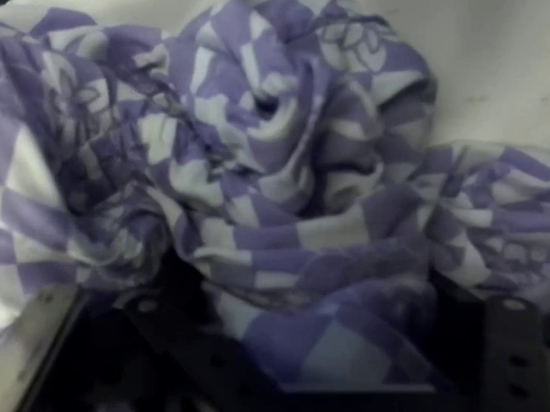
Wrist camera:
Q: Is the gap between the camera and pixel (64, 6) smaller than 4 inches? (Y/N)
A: N
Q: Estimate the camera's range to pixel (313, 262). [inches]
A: roughly 4.7 inches
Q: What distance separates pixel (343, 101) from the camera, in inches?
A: roughly 5.1 inches
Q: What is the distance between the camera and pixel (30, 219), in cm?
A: roughly 11.2 centimetres
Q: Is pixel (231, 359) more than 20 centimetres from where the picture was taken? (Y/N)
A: N
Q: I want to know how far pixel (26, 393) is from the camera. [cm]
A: roughly 8.1 centimetres
